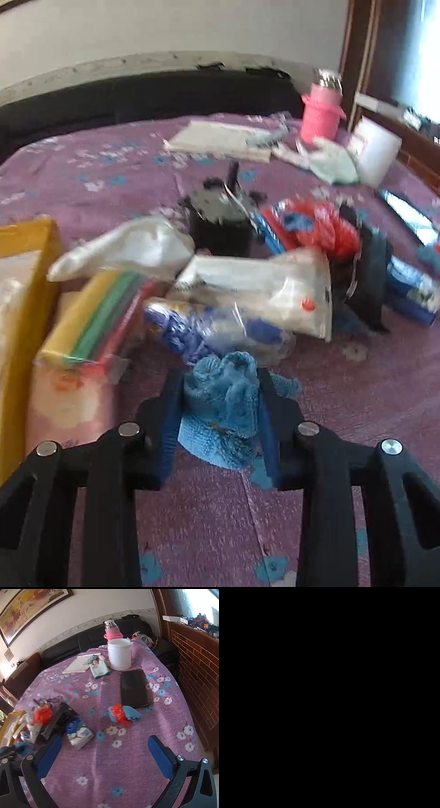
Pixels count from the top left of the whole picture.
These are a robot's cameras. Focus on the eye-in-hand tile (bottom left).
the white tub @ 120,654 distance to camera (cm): 33.1
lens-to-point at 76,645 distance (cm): 137.7
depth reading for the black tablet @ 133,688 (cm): 29.6
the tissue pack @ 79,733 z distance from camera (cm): 21.8
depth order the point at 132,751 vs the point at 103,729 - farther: point at 103,729
